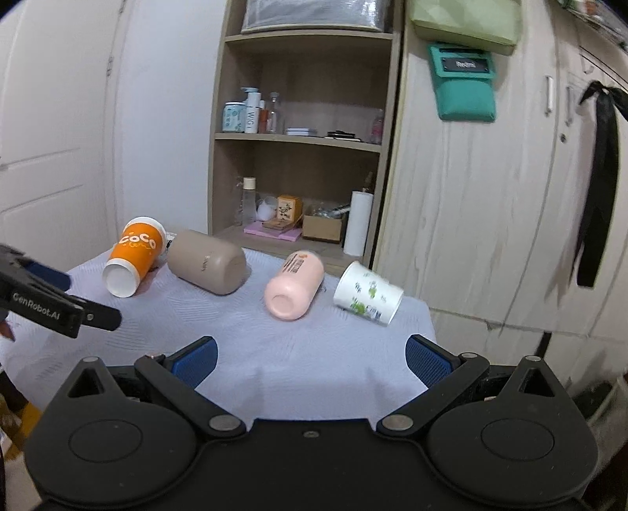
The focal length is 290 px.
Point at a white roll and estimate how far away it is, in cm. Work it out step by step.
Position in the image: (360, 199)
Edges: (352, 255), (363, 192)
Span in pixels = sqrt((363 - 352)^2 + (255 - 192)^2) = 64 px
Actual span ≈ 18.3 cm
Depth = focal length * actual span / span in pixels = 290 * 18.3 / 64 = 82.9 cm
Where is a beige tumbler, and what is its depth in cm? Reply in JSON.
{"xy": [212, 263], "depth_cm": 37.7}
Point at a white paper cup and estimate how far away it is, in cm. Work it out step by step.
Position in the image: (365, 293)
Edges: (340, 279), (396, 311)
Span in pixels = sqrt((396 - 340)^2 + (311 - 279)^2) = 64 px
Actual span ≈ 8.5 cm
Depth = focal length * actual span / span in pixels = 290 * 8.5 / 64 = 38.5 cm
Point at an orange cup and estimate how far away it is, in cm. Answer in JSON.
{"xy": [142, 240], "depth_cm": 40.3}
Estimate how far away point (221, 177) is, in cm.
83.4
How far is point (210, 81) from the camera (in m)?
1.00
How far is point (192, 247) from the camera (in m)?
0.39
